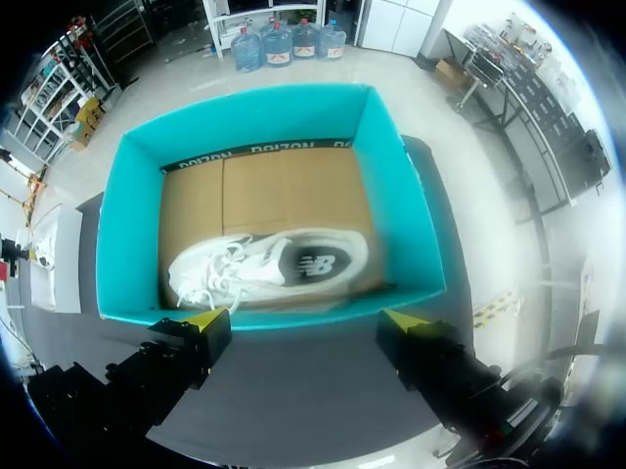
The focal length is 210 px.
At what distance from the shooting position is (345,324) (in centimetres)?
30.2

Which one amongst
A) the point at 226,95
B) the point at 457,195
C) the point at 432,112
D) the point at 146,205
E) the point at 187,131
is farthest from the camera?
the point at 432,112

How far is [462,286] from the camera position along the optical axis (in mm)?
319

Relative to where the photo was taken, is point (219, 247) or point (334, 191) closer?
point (219, 247)

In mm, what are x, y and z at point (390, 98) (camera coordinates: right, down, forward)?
(763, -1262, 1451)

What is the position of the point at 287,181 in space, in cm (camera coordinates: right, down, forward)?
(-3.4, -9.7, 34.8)

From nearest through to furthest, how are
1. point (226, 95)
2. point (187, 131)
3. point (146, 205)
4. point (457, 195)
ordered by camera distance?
point (226, 95) → point (187, 131) → point (146, 205) → point (457, 195)

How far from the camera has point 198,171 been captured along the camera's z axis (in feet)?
1.143

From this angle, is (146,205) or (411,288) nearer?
(411,288)

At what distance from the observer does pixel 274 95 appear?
0.233m

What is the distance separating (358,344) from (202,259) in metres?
0.284

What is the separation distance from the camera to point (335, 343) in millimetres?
296

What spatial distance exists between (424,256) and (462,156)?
1.820 metres

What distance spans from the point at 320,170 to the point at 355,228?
0.120 meters

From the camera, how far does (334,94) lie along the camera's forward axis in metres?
0.242

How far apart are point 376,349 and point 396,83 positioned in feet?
7.492

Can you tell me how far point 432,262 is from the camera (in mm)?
183

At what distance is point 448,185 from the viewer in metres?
1.252

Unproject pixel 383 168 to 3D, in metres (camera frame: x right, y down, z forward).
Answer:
(0.108, -0.096, 0.264)

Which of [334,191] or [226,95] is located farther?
[334,191]

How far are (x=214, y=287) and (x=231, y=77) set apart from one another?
2.131 m

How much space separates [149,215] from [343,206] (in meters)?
0.349

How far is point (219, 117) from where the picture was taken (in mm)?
253
